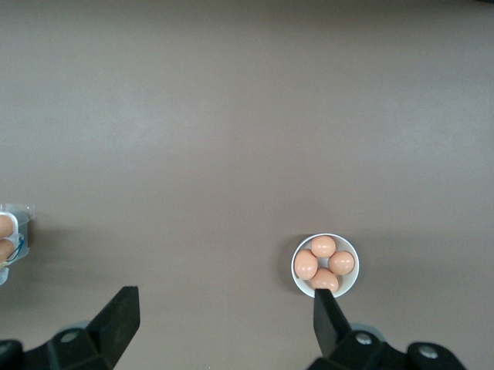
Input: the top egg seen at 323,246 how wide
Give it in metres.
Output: About 0.042 metres.
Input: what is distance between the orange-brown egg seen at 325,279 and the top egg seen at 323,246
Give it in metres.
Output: About 0.057 metres.
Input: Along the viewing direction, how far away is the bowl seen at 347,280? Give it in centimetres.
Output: About 52.7 centimetres.
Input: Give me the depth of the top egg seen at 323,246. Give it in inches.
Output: About 20.4 inches.
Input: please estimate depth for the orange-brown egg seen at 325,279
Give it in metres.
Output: About 0.515 metres.
